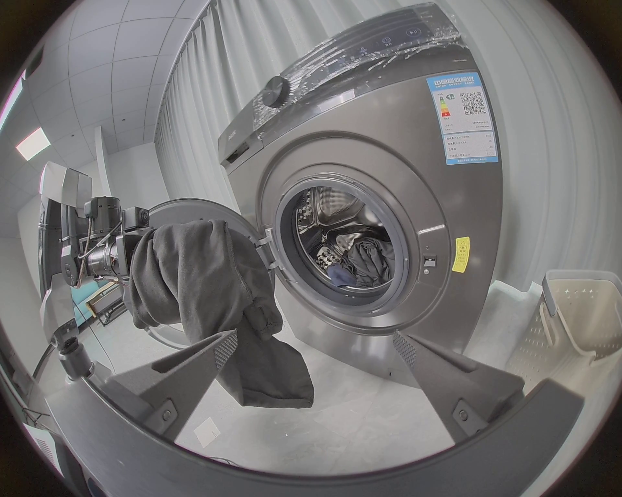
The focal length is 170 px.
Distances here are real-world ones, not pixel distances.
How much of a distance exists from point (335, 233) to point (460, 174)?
0.56 m

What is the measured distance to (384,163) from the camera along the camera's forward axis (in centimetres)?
21.2

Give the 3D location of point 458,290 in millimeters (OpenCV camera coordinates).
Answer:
(231, 67, 208)

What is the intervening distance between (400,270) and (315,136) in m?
0.27

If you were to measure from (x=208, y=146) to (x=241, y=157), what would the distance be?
1.42 metres

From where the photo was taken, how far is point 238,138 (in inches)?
13.54

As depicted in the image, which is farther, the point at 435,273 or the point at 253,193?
the point at 253,193

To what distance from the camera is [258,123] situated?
0.29m

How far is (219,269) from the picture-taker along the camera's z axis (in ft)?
0.53

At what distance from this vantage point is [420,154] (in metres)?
0.17

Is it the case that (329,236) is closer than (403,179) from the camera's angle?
No

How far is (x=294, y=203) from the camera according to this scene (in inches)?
15.35

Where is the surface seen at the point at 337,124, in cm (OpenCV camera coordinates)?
(3.9, -18.5, 21.6)

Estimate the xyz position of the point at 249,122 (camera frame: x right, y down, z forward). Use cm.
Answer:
(-13.6, -27.8, 30.6)

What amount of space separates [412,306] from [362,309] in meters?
0.12

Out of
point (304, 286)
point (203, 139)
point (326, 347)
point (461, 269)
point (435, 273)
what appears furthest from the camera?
point (203, 139)

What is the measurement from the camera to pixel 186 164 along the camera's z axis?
1.82 metres

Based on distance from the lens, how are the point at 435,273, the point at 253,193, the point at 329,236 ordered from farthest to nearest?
1. the point at 329,236
2. the point at 253,193
3. the point at 435,273

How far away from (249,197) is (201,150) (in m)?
1.64

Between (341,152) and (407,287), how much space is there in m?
0.26

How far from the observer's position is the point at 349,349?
481mm

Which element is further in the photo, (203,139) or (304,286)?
(203,139)

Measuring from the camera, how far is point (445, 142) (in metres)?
0.15
